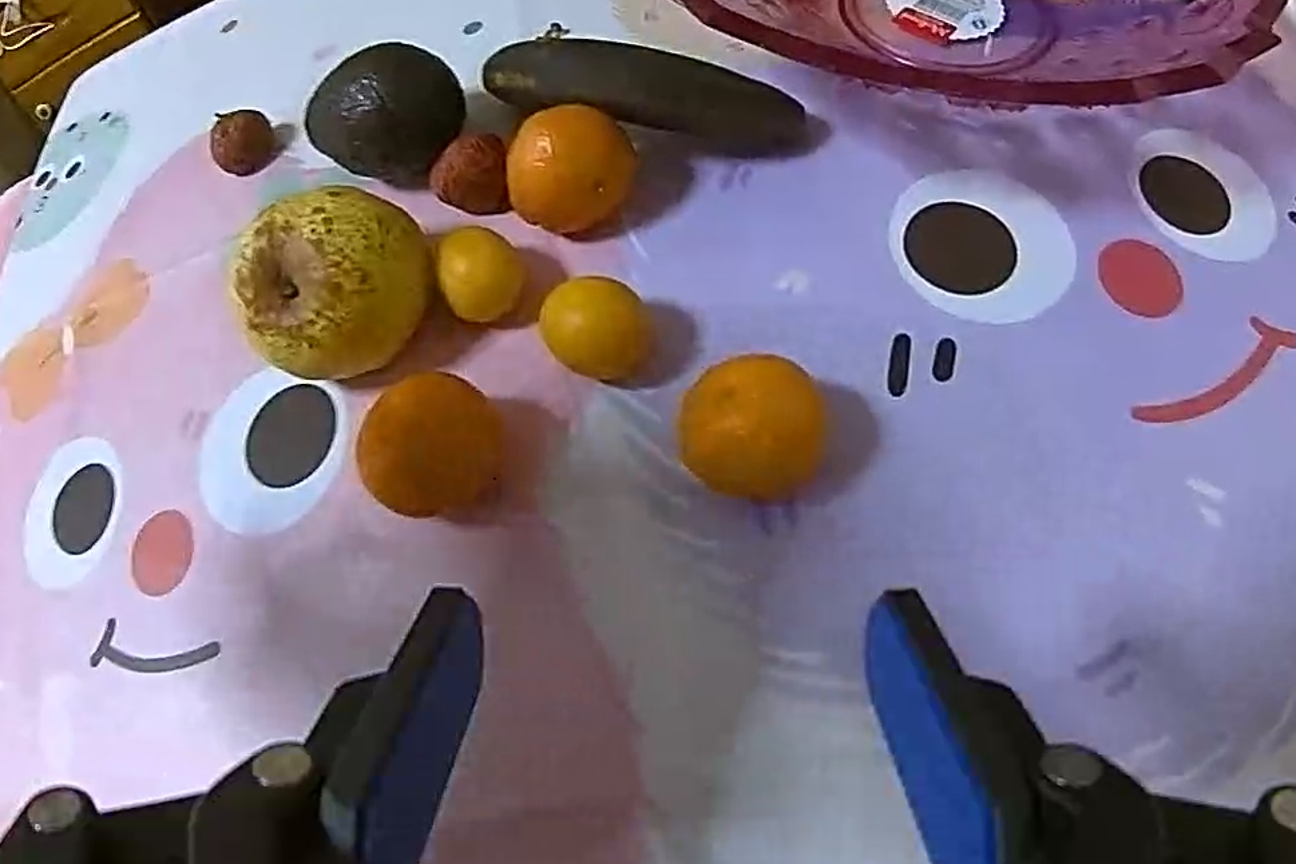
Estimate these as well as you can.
1. Sweeping your eyes across from the left edge, would the avocado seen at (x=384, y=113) be seen before or after the midpoint?
before
2. Suppose the avocado gets nudged to the right in the picture; would it end up more centred?
yes
